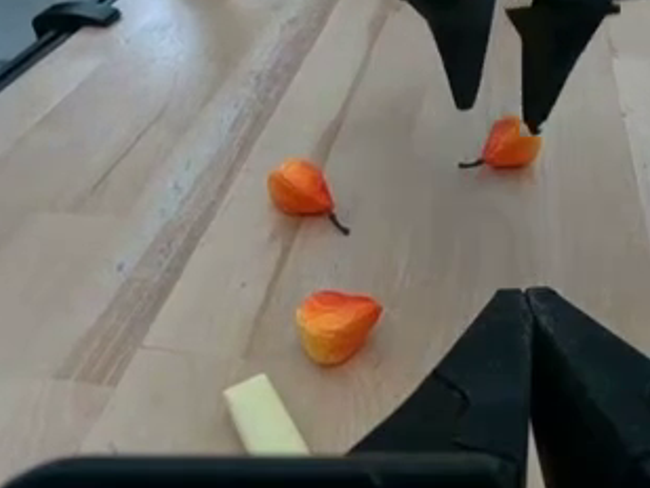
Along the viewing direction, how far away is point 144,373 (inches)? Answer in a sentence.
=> Along the camera's viewing axis, point 144,373 is 12.2in out.
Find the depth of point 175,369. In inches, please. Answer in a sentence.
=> In camera coordinates, point 175,369 has a depth of 12.2in.
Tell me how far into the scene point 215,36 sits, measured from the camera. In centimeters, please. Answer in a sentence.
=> From the viewpoint of this photo, point 215,36 is 55.1cm away.
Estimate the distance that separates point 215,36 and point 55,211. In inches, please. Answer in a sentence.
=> Taking depth into account, point 215,36 and point 55,211 are 8.6in apart.
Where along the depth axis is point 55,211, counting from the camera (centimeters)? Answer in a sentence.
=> Measured from the camera, point 55,211 is 39.6cm away.
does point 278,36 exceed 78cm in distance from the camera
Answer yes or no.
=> No
